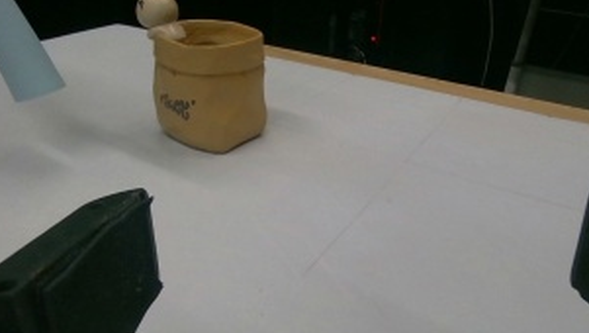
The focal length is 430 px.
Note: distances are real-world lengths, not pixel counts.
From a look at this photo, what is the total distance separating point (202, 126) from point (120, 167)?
0.06 meters

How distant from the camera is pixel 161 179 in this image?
286 mm

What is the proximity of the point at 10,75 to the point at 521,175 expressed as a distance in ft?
1.11

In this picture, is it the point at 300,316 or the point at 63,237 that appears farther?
the point at 300,316

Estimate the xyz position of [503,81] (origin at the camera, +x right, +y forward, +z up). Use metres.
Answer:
(0.795, 1.573, 0.323)

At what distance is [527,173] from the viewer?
293 millimetres

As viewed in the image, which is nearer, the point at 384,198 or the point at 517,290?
the point at 517,290

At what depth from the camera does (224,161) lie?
1.005ft

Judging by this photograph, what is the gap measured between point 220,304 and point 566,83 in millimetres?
1651

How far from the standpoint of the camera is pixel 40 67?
27.9cm

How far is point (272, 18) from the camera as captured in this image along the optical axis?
144.7cm

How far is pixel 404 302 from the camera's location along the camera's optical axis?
19.2 cm

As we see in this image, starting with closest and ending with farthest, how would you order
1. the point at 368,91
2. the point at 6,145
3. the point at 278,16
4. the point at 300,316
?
1. the point at 300,316
2. the point at 6,145
3. the point at 368,91
4. the point at 278,16

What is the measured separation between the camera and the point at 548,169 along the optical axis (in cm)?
29.6

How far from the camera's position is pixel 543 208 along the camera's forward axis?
0.26 meters

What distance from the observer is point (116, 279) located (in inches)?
2.92

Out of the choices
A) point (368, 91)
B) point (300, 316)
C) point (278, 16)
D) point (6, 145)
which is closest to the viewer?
point (300, 316)

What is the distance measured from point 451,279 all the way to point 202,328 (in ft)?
0.40

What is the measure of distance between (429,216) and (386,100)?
0.596 feet

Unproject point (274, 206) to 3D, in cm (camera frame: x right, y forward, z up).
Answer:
(-1.1, 25.8, -2.4)

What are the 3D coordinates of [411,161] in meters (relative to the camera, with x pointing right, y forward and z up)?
(0.086, 0.307, 0.003)

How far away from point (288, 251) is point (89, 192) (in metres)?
0.14

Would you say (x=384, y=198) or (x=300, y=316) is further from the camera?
(x=384, y=198)
